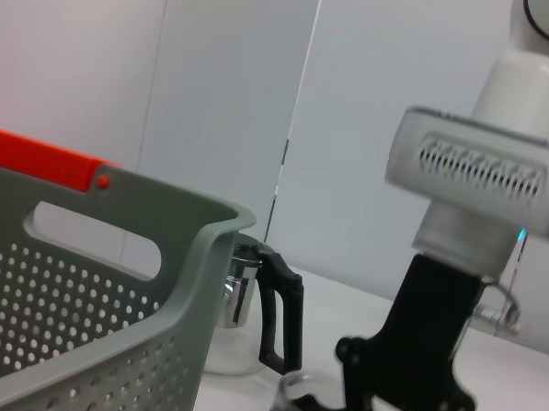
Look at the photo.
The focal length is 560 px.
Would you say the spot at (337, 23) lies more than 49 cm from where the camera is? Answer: Yes
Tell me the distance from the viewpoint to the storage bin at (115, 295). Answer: Somewhere near 35.5 cm.
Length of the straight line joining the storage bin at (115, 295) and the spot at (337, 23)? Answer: Around 63.3 cm, point to point.
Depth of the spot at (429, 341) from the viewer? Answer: Approximately 34.0 cm.
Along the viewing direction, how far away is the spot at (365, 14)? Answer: It's about 83.9 cm away.
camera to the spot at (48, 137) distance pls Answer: The camera is 47.6 cm from the spot at (48, 137).
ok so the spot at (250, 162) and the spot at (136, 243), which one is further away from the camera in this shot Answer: The spot at (250, 162) is the farther one.
